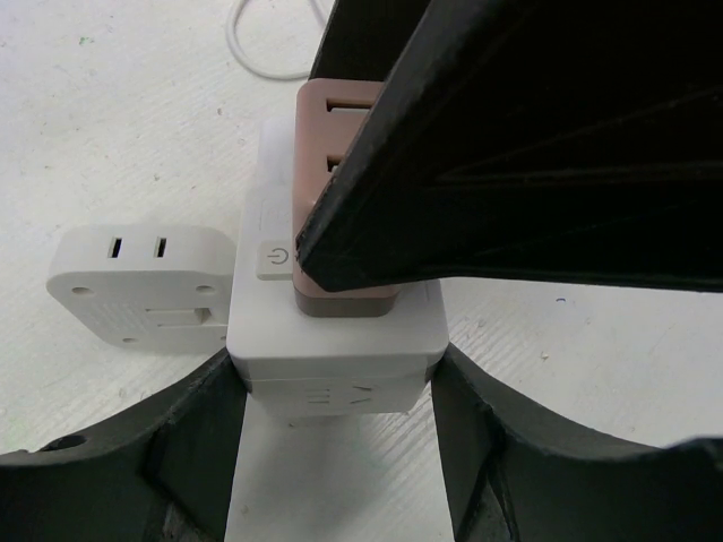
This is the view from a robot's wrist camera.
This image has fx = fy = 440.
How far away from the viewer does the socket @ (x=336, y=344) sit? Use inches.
Around 4 inches.
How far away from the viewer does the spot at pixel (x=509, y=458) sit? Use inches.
Around 3 inches.
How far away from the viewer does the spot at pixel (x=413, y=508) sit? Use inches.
Around 7 inches.
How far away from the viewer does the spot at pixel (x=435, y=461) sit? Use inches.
Around 8 inches.
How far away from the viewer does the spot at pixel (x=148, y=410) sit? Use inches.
Around 4 inches.
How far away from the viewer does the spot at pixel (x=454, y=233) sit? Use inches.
Around 3 inches.
